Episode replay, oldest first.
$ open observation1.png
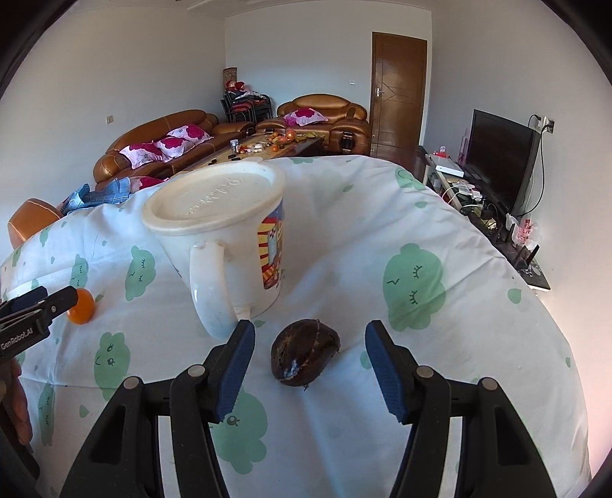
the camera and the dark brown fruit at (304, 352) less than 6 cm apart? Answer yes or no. No
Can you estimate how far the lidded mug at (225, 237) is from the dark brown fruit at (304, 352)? Looks like 7.1 cm.
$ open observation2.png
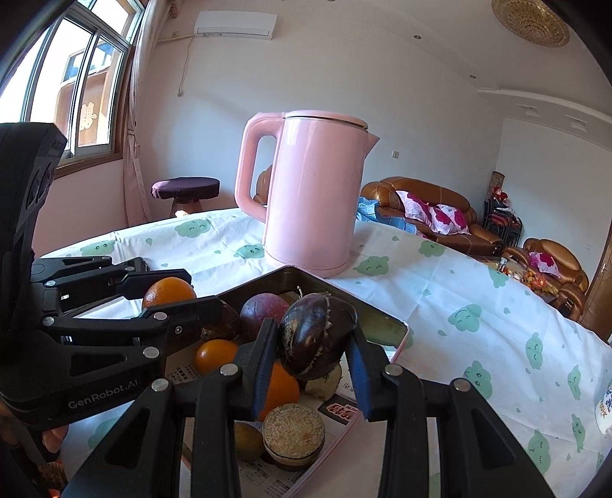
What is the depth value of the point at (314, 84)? Estimated at 193.5 cm.
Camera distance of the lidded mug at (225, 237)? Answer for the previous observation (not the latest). It's roughly 11.4 cm from the lens.
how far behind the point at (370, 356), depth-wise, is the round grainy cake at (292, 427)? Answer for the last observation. Something like 2.4 cm.
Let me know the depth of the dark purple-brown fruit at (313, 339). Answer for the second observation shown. 9.6 cm.
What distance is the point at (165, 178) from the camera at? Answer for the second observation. Somewhere near 194.0 cm.
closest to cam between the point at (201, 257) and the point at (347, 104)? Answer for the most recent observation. I'd say the point at (201, 257).
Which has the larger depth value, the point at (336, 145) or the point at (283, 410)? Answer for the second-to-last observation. The point at (336, 145), I'd say.
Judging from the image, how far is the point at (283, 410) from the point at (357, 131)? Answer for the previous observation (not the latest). Best guess: 312.0 cm.
